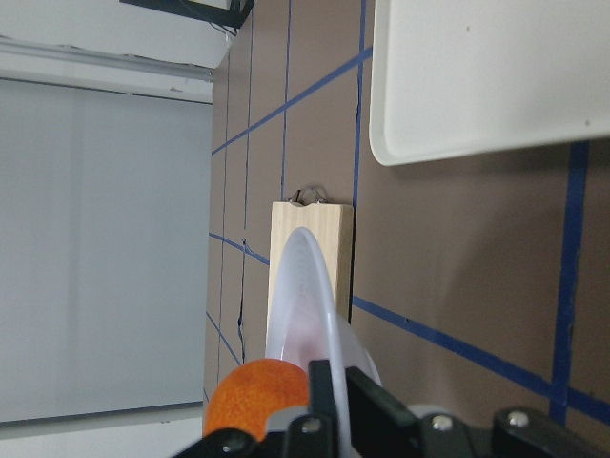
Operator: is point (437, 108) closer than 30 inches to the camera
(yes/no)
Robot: yes
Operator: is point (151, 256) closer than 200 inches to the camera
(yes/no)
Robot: yes
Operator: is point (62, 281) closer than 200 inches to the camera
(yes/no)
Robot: yes
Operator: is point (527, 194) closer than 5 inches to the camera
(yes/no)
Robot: no
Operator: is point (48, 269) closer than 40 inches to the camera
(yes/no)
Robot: no
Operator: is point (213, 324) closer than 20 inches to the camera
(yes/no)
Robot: no
